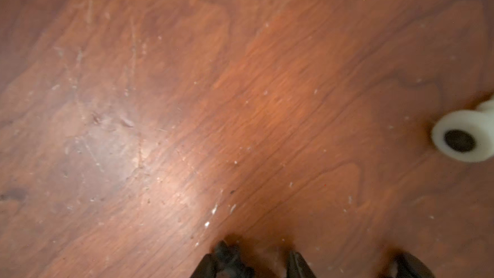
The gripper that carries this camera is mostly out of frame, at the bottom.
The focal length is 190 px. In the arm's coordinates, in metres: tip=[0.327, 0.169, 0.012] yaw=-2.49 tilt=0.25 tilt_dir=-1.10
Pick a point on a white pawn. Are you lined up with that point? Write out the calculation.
White pawn: pixel (468, 133)
Going straight down, the gripper lands at: (255, 266)
Error right in the picture ≈ 0.084 m
Error up in the picture ≈ 0.063 m
Picture right, in the arm's axes = (cos(yaw), sin(yaw)) = (cos(-2.49), sin(-2.49)) = (-0.795, -0.606)
Picture up, in the arm's axes = (-sin(yaw), cos(yaw)) = (0.606, -0.795)
Move = error right × picture right + error up × picture up = 0.084 × (-0.795, -0.606) + 0.063 × (0.606, -0.795) = (-0.029, -0.101) m
Target = tip + move = (0.327, 0.169) + (-0.029, -0.101) = (0.298, 0.068) m
Length of the move = √((-0.029)² + (-0.101)²) = 0.105 m
Lined up (within 0.02 m)? 0.105 ≥ 0.02, so no
